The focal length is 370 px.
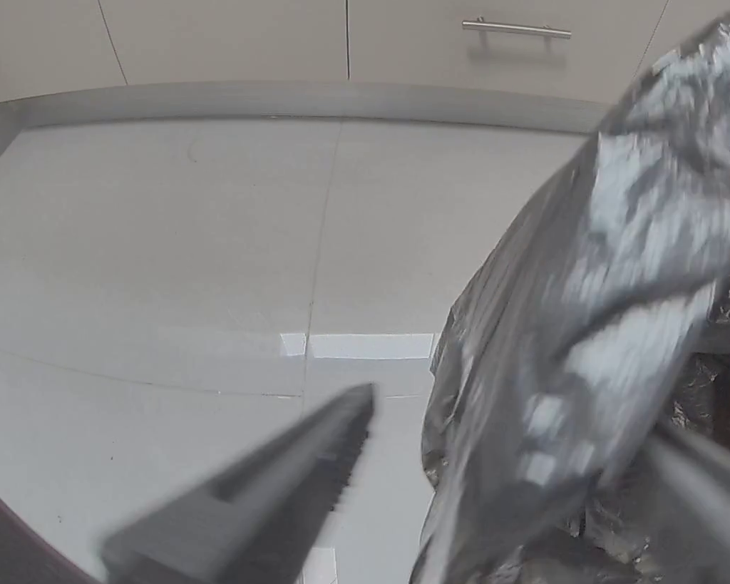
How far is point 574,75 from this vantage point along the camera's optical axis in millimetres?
429

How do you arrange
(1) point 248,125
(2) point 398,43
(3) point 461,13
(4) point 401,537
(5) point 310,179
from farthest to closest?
(1) point 248,125, (5) point 310,179, (2) point 398,43, (3) point 461,13, (4) point 401,537

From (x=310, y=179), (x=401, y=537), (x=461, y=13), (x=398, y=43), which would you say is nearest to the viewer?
(x=401, y=537)

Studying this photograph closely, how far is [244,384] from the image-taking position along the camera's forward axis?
1.347ft

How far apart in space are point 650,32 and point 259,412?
2.337ft

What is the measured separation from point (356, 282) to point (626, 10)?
530 millimetres

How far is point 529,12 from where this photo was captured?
0.36 m

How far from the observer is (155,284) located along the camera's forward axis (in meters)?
0.48

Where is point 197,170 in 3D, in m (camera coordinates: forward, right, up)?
(0.573, -0.276, 0.180)

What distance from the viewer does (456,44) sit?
42.0 centimetres

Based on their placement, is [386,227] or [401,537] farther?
[386,227]

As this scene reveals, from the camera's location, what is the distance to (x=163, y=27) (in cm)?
43.1

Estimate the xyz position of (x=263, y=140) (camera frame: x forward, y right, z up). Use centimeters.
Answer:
(60.1, -18.1, 24.5)

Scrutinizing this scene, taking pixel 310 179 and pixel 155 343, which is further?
pixel 310 179

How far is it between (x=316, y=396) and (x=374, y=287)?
0.466ft

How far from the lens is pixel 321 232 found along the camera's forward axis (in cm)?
50.2

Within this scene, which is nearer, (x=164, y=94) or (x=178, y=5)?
(x=178, y=5)

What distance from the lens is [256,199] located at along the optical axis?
53.6 centimetres

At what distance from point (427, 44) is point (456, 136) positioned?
19.2 cm

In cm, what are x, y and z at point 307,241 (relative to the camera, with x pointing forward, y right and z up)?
(49.6, -7.6, 6.5)

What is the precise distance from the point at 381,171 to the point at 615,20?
0.42 metres

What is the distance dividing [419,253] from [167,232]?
1.164 ft

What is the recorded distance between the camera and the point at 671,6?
289 millimetres
